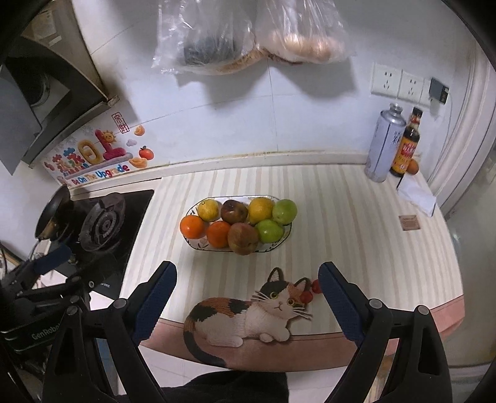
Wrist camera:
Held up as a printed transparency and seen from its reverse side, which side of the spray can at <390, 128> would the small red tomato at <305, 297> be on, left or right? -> right
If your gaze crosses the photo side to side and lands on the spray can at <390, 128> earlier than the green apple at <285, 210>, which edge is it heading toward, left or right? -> left
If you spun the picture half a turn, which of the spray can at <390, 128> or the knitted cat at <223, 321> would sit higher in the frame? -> the knitted cat
